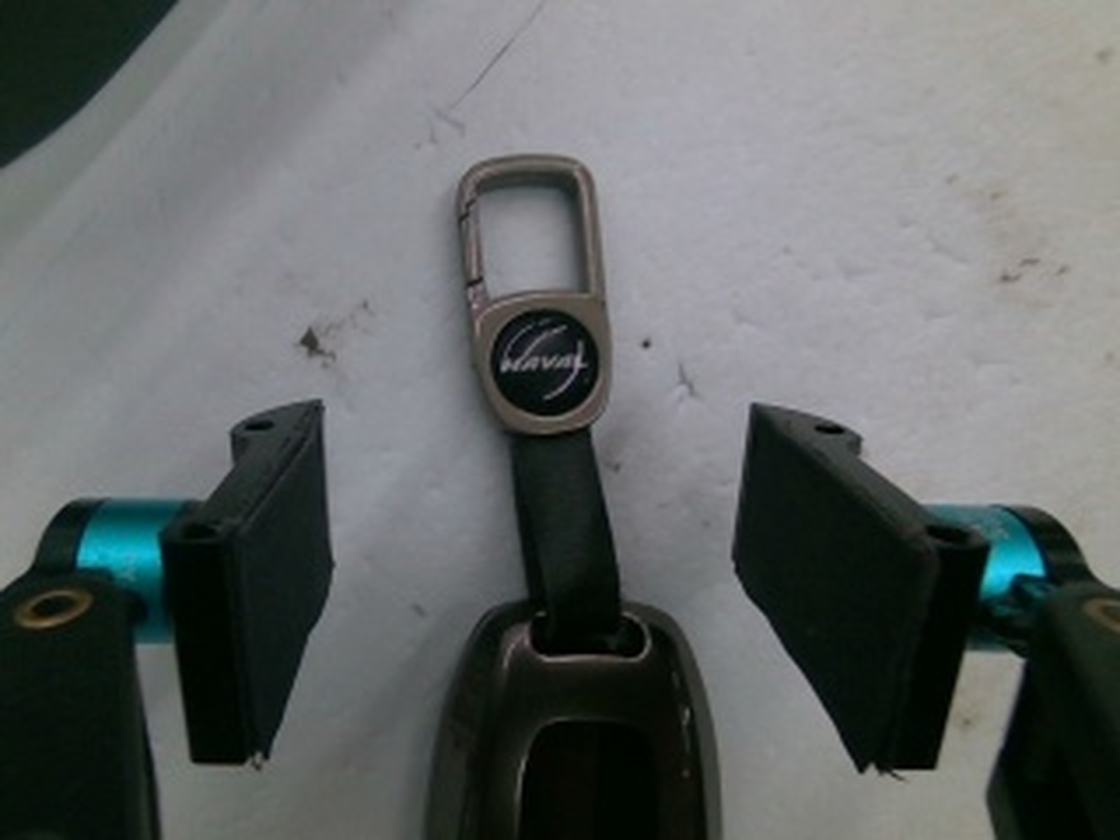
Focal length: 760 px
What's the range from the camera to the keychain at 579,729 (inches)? Approximately 4.0 in
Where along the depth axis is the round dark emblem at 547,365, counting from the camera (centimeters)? Approximately 11.2 cm
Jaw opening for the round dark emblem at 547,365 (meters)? Approximately 0.016 m
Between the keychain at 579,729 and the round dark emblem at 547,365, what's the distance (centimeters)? Approximately 5.1 cm
